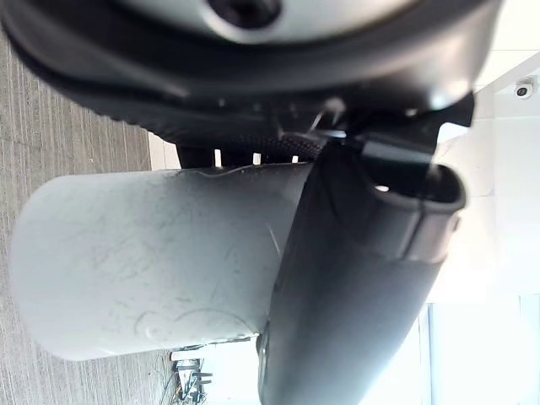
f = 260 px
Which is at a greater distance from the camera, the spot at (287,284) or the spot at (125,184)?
the spot at (125,184)
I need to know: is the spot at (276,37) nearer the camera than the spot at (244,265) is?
yep
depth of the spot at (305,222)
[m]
0.064 m
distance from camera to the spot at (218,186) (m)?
0.094 m
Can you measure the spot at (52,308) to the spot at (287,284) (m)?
0.080 m
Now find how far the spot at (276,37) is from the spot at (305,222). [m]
0.039 m
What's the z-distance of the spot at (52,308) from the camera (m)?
0.085 m
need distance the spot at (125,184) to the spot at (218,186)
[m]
0.034 m
